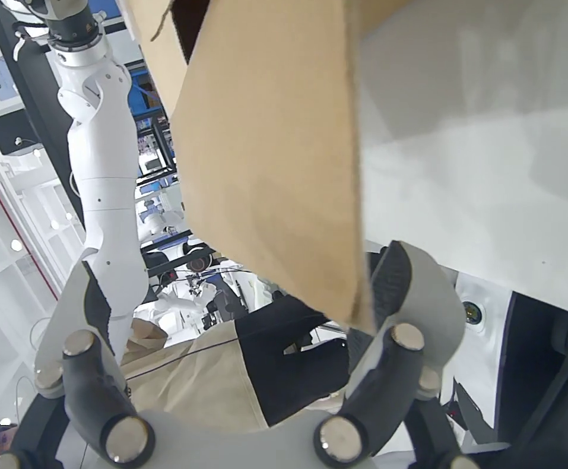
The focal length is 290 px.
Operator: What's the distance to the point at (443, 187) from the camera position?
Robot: ~260 mm
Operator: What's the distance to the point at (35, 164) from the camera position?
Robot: ~3890 mm
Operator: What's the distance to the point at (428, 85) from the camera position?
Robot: ~233 mm
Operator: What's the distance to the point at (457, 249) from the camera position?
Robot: ~271 mm
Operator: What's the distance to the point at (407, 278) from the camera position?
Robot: ~89 mm
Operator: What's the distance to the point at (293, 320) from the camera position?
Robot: ~958 mm
